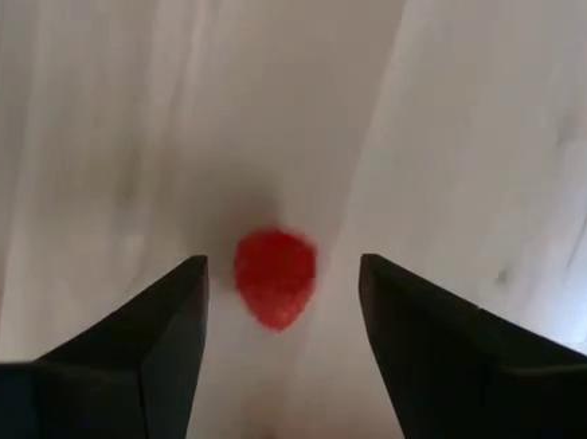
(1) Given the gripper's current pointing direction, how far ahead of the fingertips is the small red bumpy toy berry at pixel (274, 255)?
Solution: Close to 6 millimeters.
